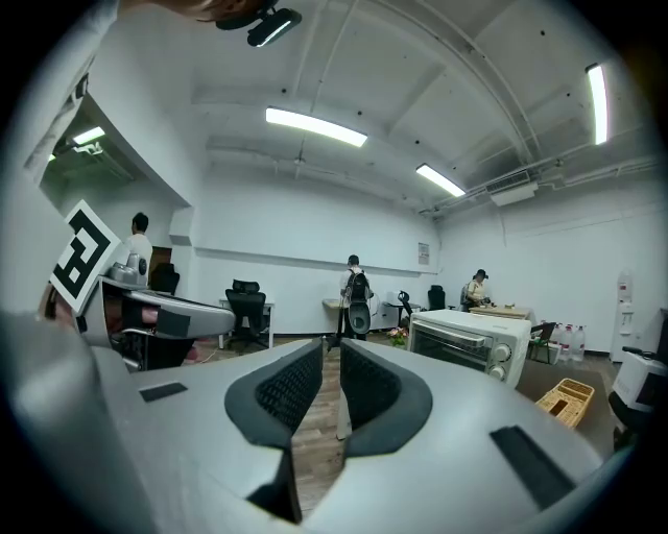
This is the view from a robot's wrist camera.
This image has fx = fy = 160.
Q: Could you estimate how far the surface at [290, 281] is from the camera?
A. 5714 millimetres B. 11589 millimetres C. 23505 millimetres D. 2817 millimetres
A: D
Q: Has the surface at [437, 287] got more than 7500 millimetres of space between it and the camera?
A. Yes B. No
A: B
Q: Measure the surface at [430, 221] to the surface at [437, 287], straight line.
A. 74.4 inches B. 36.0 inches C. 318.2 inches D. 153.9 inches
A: A
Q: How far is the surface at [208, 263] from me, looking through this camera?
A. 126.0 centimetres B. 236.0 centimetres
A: B
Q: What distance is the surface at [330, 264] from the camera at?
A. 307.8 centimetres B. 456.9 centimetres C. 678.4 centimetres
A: A
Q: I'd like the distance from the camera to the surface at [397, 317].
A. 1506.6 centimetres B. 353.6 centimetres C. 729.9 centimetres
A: B
